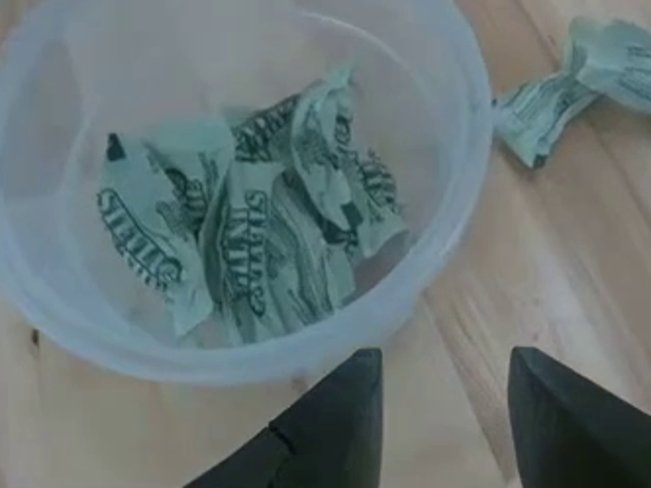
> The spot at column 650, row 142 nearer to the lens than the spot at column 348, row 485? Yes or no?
No.
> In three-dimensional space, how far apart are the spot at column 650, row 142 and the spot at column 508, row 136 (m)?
0.050 m.
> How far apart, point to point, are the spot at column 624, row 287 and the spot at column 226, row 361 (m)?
0.135 m.
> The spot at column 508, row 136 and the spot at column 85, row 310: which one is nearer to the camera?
The spot at column 85, row 310.
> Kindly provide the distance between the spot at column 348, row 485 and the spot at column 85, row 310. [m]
0.077 m.
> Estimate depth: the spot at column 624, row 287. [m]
0.191 m.
